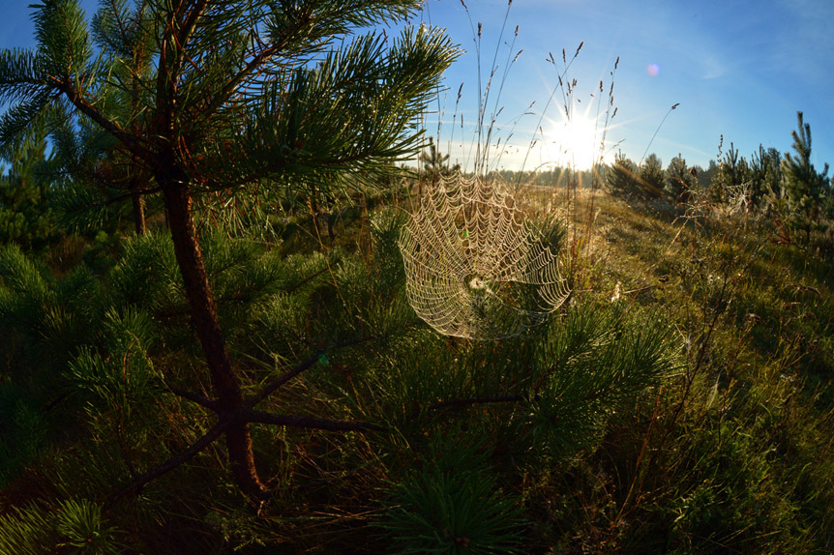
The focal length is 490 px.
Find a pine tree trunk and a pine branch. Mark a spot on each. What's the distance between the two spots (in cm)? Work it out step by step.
Pine tree trunk: at (209, 331), depth ≈ 123.7 cm
Pine branch: at (309, 423), depth ≈ 124.5 cm
Difference in the image plane ≈ 34.0 cm
Depth difference = 124.5 - 123.7 = 0.8 cm
Straight-line distance = √(difference in the image plane² + depth difference²) = √(34.0² + 0.8²) = 34.0 cm
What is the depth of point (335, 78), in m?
1.03
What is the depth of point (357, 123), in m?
0.97
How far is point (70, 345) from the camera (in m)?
1.64
